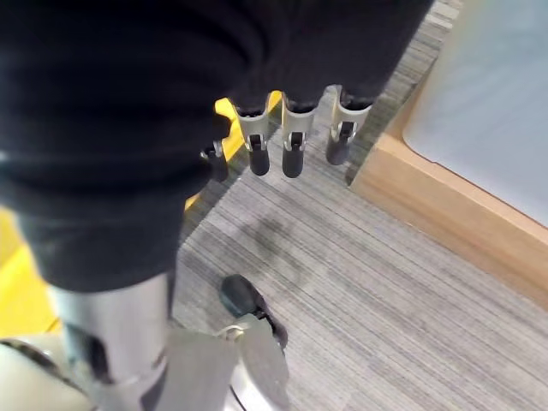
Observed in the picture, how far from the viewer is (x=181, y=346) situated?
0.606 ft

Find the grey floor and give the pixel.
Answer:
(385, 282)

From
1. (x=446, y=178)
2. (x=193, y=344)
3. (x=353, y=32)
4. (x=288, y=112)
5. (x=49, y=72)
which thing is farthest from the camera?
(x=446, y=178)

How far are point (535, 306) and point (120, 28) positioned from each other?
0.790m

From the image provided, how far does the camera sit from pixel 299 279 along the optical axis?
576mm

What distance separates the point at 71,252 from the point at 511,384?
29.53 inches

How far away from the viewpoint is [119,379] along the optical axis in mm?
81

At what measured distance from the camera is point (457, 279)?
55.8 centimetres

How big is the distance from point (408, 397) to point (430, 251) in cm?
29.0

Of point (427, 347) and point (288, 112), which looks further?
point (427, 347)

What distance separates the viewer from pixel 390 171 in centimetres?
52.6

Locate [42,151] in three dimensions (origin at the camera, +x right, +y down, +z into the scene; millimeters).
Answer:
(-39, -12, 48)

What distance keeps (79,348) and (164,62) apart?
0.076 metres

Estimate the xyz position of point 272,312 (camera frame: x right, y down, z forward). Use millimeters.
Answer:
(27, 198, 565)

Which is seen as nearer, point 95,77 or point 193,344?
point 95,77

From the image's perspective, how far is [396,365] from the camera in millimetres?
522

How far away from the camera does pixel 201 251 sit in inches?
23.95

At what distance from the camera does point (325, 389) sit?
51.6cm
